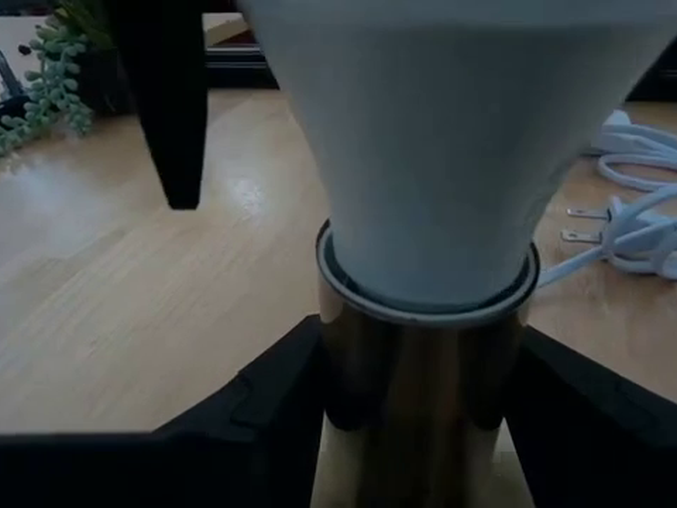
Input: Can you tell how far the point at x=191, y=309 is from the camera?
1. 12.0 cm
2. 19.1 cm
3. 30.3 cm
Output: 2
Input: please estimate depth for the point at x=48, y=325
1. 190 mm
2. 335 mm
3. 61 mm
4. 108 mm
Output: 1
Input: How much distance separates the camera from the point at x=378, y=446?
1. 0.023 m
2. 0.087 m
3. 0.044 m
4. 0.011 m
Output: 2
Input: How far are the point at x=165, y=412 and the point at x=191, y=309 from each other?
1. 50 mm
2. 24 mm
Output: 1
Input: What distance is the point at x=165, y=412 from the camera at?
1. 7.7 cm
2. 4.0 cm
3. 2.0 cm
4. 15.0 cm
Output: 4
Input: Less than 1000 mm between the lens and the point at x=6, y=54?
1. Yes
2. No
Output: 1
